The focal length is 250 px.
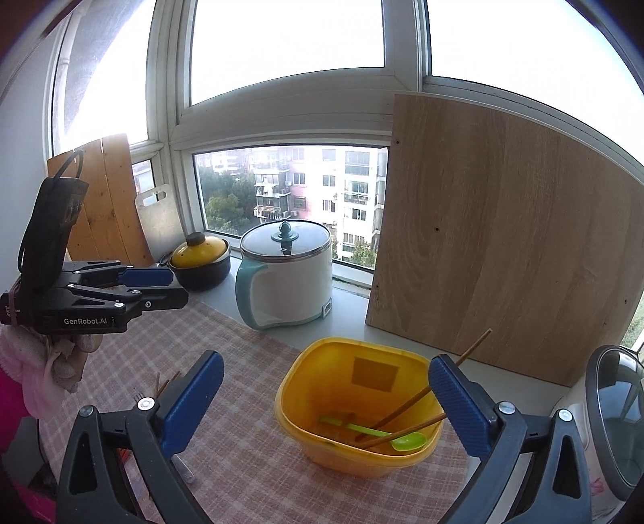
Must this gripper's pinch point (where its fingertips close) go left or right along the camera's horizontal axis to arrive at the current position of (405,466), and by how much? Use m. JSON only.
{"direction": "right", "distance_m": 0.060}

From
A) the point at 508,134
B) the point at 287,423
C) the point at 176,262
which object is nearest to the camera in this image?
the point at 287,423

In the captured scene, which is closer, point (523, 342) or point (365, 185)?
point (523, 342)

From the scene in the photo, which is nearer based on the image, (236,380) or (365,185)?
(236,380)

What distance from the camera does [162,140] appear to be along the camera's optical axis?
57.7 centimetres

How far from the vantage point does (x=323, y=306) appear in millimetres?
467

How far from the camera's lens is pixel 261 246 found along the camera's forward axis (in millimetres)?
414

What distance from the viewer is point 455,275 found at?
0.347m

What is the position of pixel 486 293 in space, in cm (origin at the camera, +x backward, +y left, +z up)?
(-32.9, -25.4, -2.1)

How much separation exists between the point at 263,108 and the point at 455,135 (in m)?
0.378

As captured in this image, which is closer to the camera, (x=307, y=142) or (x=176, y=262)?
(x=307, y=142)

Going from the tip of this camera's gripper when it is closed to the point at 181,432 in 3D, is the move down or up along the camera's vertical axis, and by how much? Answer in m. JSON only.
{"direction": "down", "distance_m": 0.018}

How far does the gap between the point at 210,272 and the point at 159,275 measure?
335mm

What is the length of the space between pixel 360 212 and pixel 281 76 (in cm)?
35.4

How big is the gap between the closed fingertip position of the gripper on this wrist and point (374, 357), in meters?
0.135

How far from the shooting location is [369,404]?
0.946 ft

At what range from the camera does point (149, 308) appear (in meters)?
0.156

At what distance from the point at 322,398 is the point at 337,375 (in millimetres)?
45

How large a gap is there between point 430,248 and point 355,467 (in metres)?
0.315

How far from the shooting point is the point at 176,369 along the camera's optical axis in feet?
1.175

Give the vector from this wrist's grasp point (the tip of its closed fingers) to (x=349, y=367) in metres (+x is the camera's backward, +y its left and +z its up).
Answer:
(-0.137, -0.028, -0.062)

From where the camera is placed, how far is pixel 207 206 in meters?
0.759

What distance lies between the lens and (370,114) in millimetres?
337

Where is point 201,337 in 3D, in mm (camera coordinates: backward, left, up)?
(-426, 237, -110)

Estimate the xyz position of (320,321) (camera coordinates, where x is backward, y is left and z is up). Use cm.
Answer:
(-47.4, 0.6, -8.0)

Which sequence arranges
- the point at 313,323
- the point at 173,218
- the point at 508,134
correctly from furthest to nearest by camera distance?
the point at 173,218 > the point at 313,323 > the point at 508,134

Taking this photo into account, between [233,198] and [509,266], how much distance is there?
2.328ft
